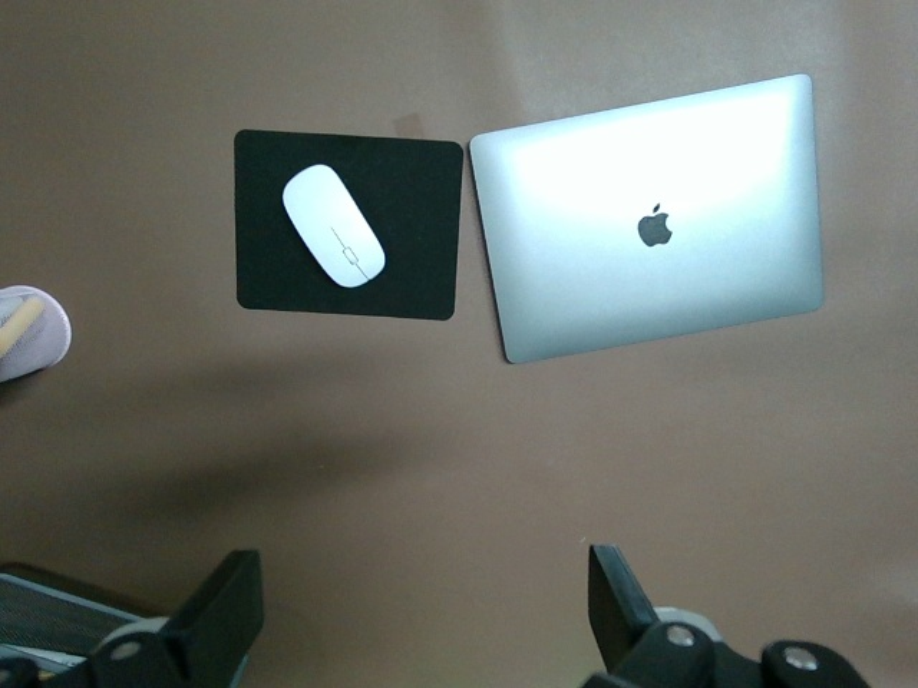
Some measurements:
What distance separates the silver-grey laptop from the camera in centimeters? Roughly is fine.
It's 50 cm away.
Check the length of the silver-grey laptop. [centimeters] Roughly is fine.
30 cm, roughly.
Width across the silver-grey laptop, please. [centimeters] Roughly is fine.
21 cm or so.
